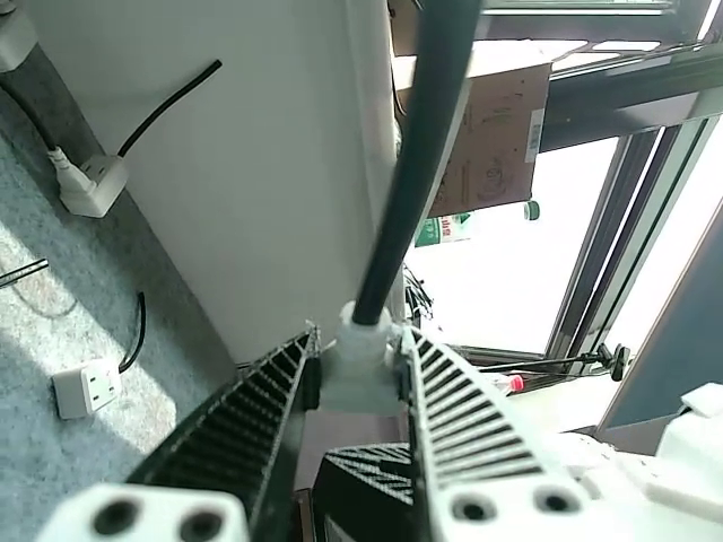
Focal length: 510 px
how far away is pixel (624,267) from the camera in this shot 115.8 centimetres
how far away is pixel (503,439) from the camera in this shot 8.7 centimetres
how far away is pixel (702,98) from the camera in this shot 70.6 centimetres
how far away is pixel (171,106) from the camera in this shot 44.1 centimetres
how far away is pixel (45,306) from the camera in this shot 32.6 centimetres
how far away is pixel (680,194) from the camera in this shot 97.9 centimetres
